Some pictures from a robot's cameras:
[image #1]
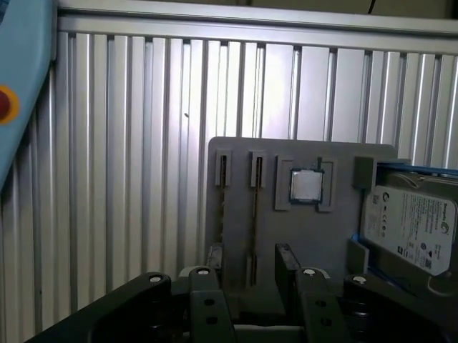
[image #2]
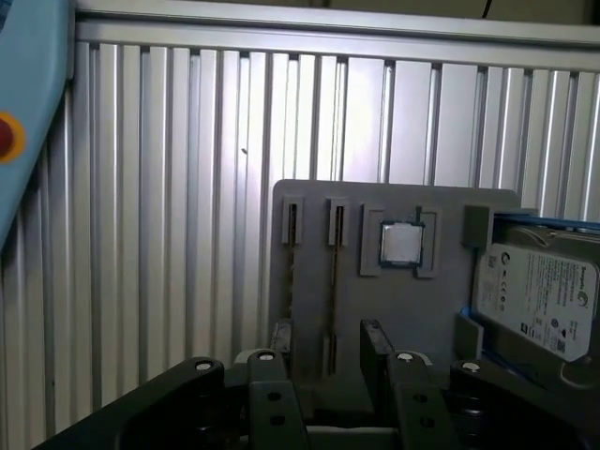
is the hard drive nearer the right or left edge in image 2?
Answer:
right
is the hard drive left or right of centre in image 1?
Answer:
right
